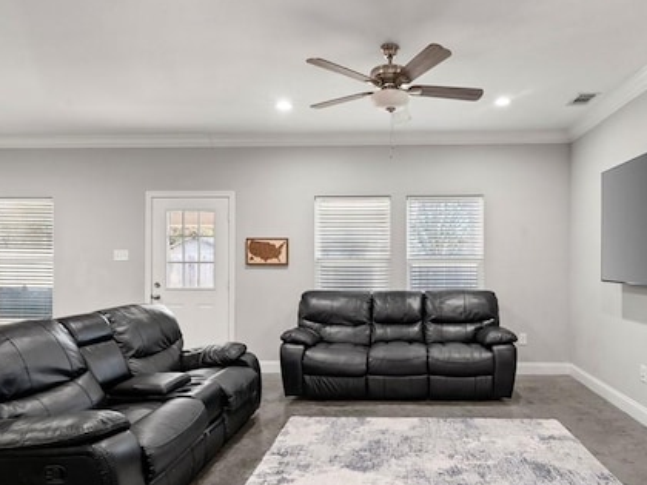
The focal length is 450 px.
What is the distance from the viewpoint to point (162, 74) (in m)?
3.92

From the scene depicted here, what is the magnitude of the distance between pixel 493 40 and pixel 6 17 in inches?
121

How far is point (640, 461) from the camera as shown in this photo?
8.50ft

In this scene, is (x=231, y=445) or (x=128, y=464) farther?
(x=231, y=445)

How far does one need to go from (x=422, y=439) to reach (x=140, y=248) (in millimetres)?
4118

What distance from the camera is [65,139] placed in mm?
5922

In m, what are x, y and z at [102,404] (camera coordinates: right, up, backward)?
(-1.30, -0.98, -2.87)

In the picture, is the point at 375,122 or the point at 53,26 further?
the point at 375,122

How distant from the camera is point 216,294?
18.4ft

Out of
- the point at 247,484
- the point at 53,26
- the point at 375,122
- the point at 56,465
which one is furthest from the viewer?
the point at 375,122

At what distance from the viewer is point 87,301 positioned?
5.87 meters

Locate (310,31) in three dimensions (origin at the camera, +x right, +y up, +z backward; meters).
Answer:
(-0.06, 1.36, -3.06)

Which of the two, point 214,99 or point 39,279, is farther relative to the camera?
point 39,279

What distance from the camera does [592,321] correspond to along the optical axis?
14.0 feet

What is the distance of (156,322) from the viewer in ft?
12.3

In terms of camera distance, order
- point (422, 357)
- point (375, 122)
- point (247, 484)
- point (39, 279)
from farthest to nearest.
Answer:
1. point (39, 279)
2. point (375, 122)
3. point (422, 357)
4. point (247, 484)

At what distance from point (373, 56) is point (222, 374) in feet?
8.42

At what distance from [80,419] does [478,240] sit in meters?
4.29

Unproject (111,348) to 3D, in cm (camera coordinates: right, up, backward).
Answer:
(-139, -72, -323)

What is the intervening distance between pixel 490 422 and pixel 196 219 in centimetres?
404

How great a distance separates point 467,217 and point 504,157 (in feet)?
2.72

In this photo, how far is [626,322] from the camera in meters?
3.58

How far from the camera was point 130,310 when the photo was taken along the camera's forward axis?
3641 millimetres
